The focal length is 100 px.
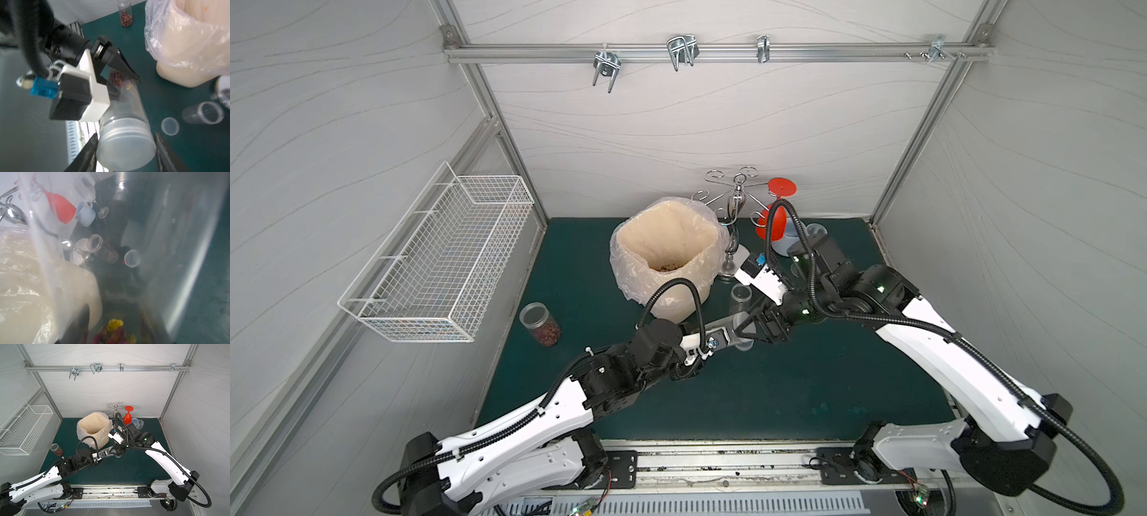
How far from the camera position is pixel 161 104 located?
369 millimetres

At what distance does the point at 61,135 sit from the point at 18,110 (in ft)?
0.826

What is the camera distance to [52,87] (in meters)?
0.087

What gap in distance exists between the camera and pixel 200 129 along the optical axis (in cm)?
31.4

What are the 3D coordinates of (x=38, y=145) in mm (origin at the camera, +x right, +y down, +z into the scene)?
(-297, 218, 421)

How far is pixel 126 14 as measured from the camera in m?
0.475

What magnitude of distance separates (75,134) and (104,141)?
373 mm

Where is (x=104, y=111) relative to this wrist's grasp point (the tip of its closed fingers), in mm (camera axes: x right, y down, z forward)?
(-21, -25, 5)

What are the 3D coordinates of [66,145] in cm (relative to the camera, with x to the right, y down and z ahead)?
(-18.3, 21.1, 39.7)

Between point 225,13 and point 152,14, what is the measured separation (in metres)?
0.252

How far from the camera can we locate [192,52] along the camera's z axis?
0.174 metres

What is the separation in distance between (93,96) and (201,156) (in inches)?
16.49

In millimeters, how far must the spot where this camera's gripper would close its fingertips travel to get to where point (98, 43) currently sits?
121

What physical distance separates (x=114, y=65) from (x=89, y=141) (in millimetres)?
101

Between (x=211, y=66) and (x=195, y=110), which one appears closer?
(x=211, y=66)

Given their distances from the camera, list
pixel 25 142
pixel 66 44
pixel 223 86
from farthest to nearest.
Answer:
pixel 25 142
pixel 223 86
pixel 66 44

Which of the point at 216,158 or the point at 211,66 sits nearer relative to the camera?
the point at 211,66

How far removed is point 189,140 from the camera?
12.28 inches

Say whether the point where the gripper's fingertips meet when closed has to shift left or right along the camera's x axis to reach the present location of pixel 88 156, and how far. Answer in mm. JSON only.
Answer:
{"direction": "left", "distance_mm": 31}

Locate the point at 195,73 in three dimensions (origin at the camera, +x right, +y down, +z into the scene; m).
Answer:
(0.181, -0.027, 0.198)

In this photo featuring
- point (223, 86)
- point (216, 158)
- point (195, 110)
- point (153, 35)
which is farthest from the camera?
point (223, 86)

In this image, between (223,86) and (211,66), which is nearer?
(211,66)

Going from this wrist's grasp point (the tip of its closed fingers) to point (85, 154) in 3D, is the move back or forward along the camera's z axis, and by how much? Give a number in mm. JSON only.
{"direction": "back", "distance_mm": 20}

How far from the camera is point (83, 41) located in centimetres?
15.8

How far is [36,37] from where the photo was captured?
66 mm

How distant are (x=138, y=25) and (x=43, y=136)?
0.666 metres

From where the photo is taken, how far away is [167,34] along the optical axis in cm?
18.9
